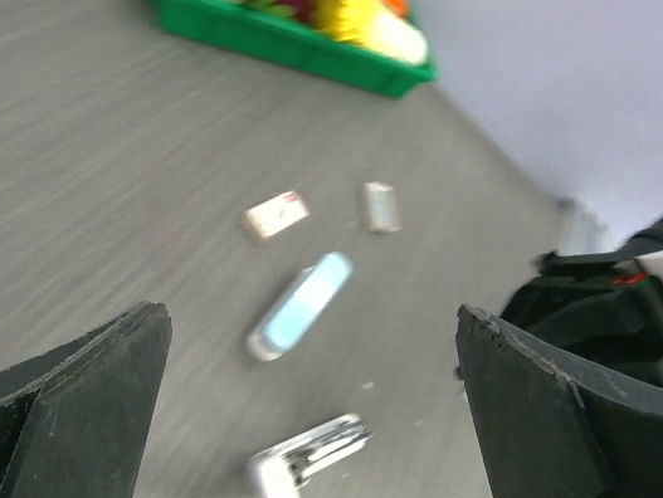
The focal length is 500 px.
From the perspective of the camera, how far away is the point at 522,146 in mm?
836

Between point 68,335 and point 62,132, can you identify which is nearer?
point 68,335

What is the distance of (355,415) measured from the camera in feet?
1.393

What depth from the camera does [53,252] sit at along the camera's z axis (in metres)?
0.353

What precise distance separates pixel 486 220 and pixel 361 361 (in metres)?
0.316

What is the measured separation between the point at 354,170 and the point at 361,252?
0.359 feet

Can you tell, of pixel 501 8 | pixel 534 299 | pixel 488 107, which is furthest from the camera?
pixel 488 107

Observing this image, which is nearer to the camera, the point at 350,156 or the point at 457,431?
the point at 457,431

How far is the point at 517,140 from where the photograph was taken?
2.729ft

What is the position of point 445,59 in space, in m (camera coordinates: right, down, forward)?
(0.183, -0.303, 0.794)

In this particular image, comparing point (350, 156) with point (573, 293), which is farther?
point (350, 156)

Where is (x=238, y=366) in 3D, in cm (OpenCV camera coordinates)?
(-7.4, 9.3, 38.8)

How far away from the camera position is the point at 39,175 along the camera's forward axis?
0.374 metres

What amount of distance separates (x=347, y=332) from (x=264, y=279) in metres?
0.093

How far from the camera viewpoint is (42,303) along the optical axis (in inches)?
13.12

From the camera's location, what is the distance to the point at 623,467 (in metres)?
0.069

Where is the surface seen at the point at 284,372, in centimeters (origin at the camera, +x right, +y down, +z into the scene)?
(-3.9, 10.2, 40.7)

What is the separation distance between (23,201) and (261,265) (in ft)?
0.630

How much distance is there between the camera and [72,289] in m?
0.348

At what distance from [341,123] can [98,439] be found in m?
0.541

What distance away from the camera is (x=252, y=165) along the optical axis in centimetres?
49.4

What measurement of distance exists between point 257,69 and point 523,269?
1.404 feet

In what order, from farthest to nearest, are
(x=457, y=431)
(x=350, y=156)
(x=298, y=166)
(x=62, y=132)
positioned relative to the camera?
(x=350, y=156), (x=298, y=166), (x=457, y=431), (x=62, y=132)
